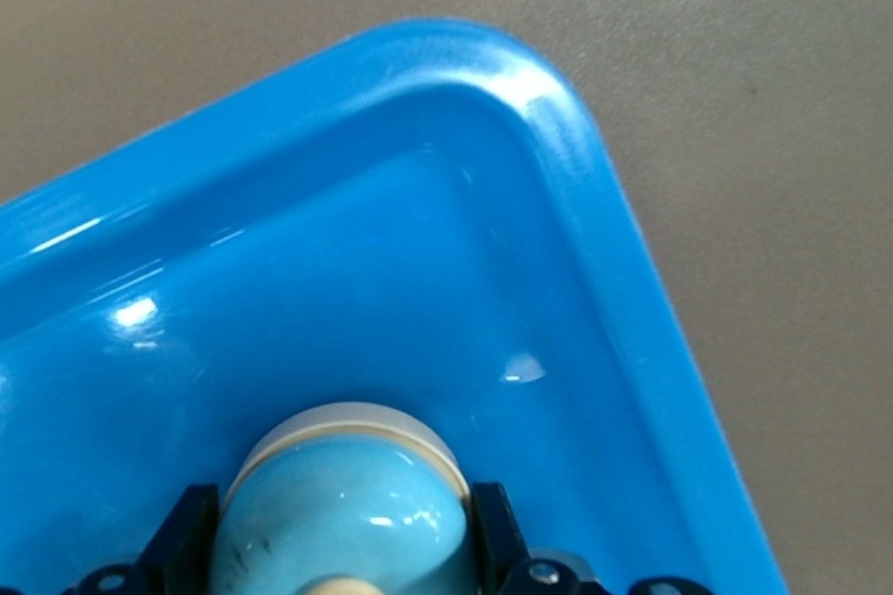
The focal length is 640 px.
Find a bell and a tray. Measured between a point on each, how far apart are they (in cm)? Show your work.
Bell: pixel (344, 548), depth ≈ 12.4 cm
Tray: pixel (578, 178), depth ≈ 12.9 cm
Difference across the image ≈ 8.7 cm
Depth difference = 12.9 − 12.4 = 0.5 cm
Distance = √(difference across the image² + depth difference²) = √(8.7² + 0.5²) = 8.7 cm
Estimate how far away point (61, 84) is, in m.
0.160
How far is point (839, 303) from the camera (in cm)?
16.4
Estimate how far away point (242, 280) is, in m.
0.162
